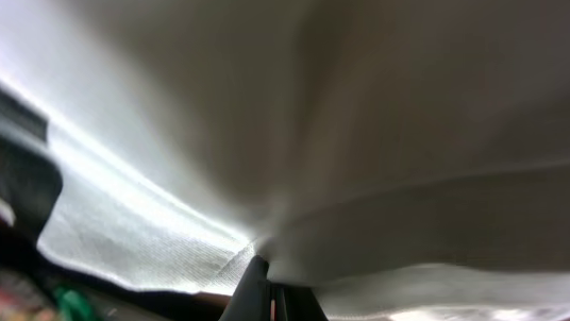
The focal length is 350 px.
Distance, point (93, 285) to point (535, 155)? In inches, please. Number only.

10.7

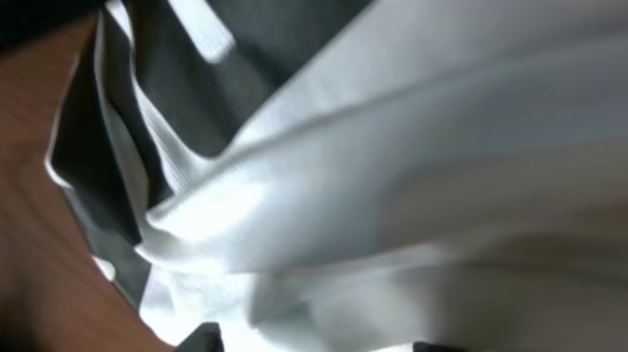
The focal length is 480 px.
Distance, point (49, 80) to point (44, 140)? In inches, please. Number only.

1.4

